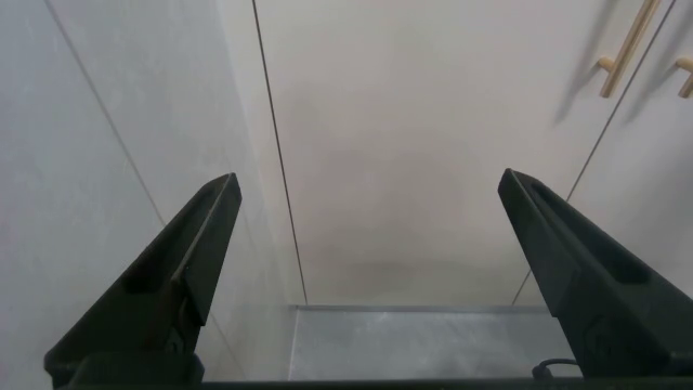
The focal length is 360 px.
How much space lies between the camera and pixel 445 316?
791 millimetres

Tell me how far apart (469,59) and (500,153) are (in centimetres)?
17.6

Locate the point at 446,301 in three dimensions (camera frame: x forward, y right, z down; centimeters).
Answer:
(82.2, 23.3, 23.6)

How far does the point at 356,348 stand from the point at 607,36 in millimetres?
671

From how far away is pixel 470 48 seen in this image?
0.433 metres

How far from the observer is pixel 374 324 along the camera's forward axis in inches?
30.67

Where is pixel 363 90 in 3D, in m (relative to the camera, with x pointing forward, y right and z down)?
(0.472, 0.022, -0.146)

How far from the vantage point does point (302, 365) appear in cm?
71.9

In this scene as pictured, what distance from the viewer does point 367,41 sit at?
0.426 meters

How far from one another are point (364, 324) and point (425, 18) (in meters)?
0.611

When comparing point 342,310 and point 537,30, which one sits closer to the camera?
point 537,30

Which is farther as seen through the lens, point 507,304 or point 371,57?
point 507,304

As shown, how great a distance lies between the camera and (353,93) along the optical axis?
0.475 m

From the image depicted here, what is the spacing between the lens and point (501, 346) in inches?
29.49

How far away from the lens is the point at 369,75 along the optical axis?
1.497ft

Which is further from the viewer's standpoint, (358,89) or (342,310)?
(342,310)

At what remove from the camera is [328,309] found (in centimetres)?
80.3

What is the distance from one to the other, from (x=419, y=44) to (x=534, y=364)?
2.233 feet

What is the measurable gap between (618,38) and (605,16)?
0.118 ft

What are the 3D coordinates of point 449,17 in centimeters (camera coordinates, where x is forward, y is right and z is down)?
(40.9, 12.0, -21.2)

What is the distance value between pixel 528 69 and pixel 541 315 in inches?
23.14
